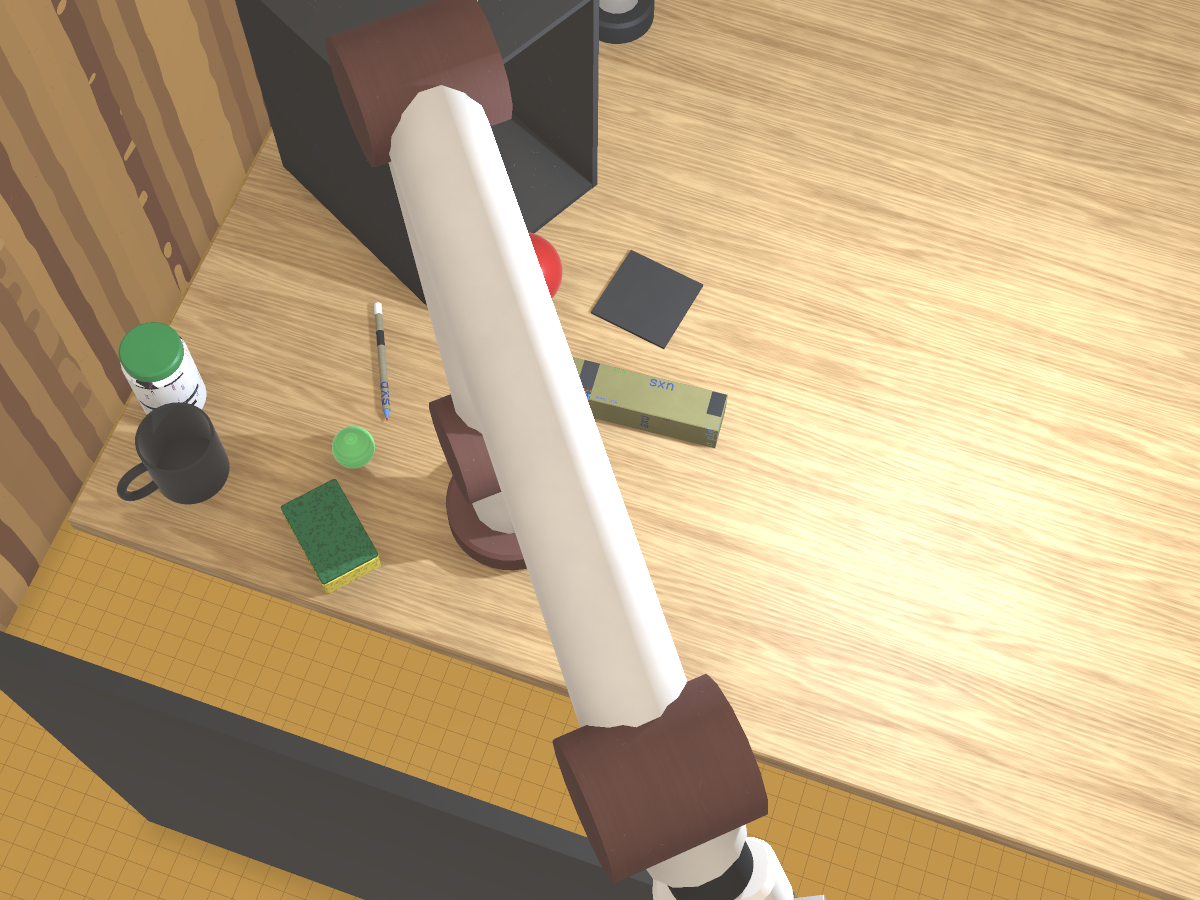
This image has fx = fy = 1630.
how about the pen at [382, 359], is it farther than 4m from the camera no
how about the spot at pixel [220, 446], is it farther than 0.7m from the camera yes
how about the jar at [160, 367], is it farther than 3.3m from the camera no
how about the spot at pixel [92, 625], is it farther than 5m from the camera no
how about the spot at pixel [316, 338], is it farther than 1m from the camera yes
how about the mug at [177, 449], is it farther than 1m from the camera yes
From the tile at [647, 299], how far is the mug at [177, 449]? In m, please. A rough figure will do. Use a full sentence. A straight line from the tile at [647, 299] to the mug at [177, 449] would be 0.5m long.
